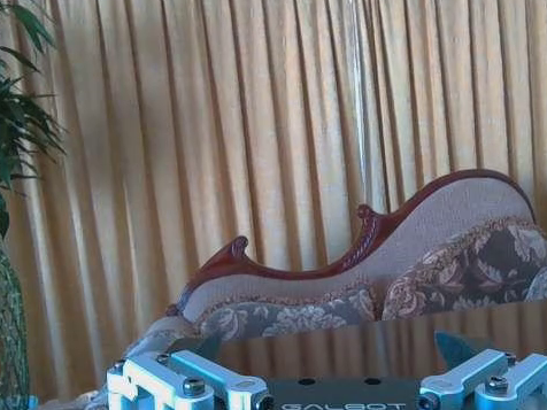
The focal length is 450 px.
### Looking at this photo, what's the depth of the spot at pixel (280, 59)? A rough figure will do.
Depth: 2.5 m.

### What depth does the camera see the spot at pixel (90, 57) at? A rough figure will do.
Maybe 2.5 m.

### what is distance between the spot at pixel (35, 225) and the spot at pixel (280, 59)
A rough figure will do.
I get 1.6 m.

### The spot at pixel (336, 263) and the spot at pixel (83, 316): distance? A rough figure will do.
Best guess: 1.4 m.

### What's the range from the camera to the spot at pixel (314, 102)? A rough figure will do.
It's roughly 2.5 m from the lens.

### Looking at this photo, what's the depth of the spot at pixel (35, 225)? A rough figure will do.
2.4 m, roughly.

### Give me the range from the camera to the spot at pixel (336, 263). A rough figure will do.
Roughly 2.0 m from the viewpoint.

### What's the as-the-crow-flies distance from the spot at pixel (314, 102) to the spot at pixel (37, 137)? A rough figure will do.
About 1.4 m, straight-line.

